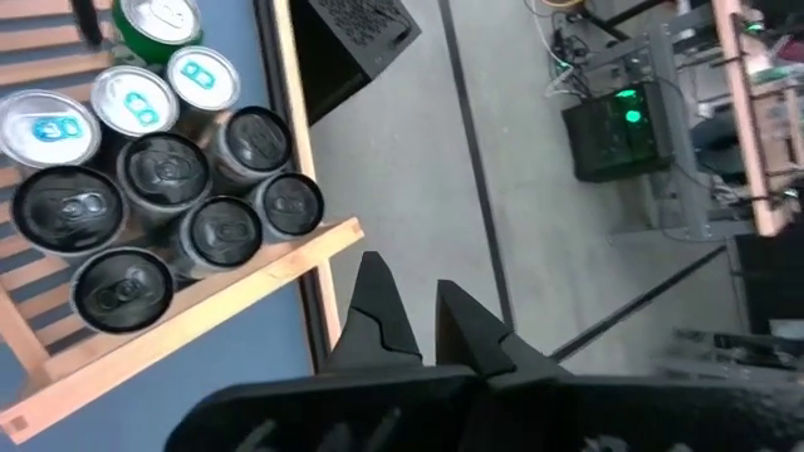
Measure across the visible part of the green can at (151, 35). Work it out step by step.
Actual size ≈ 6.4 cm
Edges: (116, 35), (201, 35)
Size in the image = 201 - 116 = 85 px
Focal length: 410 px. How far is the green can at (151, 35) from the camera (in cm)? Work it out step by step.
Depth = focal length × actual size / size in the image = 410 × 6.4 / 85 = 30.9 cm
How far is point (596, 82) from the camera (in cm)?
283.5
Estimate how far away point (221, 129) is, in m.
0.306
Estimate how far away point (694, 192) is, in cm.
242.4
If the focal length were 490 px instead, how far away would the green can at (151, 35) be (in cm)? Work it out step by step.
Depth = focal length × actual size / size in the image = 490 × 6.4 / 85 = 36.9 cm
